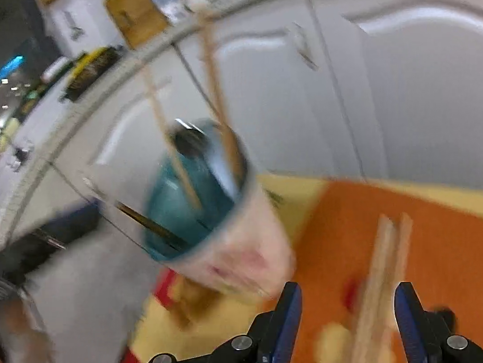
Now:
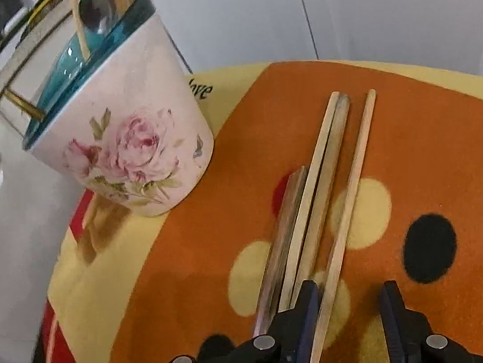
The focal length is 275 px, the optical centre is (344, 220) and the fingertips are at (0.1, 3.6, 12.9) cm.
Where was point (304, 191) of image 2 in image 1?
[365, 293]
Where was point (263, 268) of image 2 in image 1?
[340, 342]
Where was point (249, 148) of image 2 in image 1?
[323, 257]
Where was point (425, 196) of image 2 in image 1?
[441, 295]
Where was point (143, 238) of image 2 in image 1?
[241, 320]
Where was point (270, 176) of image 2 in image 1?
[338, 278]
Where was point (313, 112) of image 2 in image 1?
[366, 229]
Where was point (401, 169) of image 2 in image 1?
[426, 276]
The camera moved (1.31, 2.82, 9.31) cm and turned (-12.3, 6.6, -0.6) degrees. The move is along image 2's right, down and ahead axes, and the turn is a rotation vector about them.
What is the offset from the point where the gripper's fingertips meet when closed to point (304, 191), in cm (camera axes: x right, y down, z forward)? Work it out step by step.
Match in image 1: (365, 293)
Lens distortion: too large to triangulate
Estimated depth ≈ 14.8 cm
Right of the camera = (x - centre x) · depth / focal length = (304 - 344) · 14.8 / 275 = -2.2 cm
Down from the camera = (y - centre y) · depth / focal length = (191 - 220) · 14.8 / 275 = -1.6 cm
Offset = (right, down, depth) - fingertips = (-2.2, -1.6, 14.8) - (0.1, 3.6, 12.9) = (-2.3, -5.2, 1.9) cm
If I closed now, would that point be between the fingertips? no
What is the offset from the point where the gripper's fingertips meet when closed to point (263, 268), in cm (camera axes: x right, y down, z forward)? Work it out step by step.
Match in image 1: (340, 342)
Lens distortion: too large to triangulate
Estimated depth ≈ 14.1 cm
Right of the camera ≈ -4.3 cm
Down from the camera ≈ 2.5 cm
Offset = (right, down, depth) - fingertips = (-4.3, 2.5, 14.1) - (0.1, 3.6, 12.9) = (-4.4, -1.1, 1.2) cm
If I closed now, would that point be between the fingertips? maybe
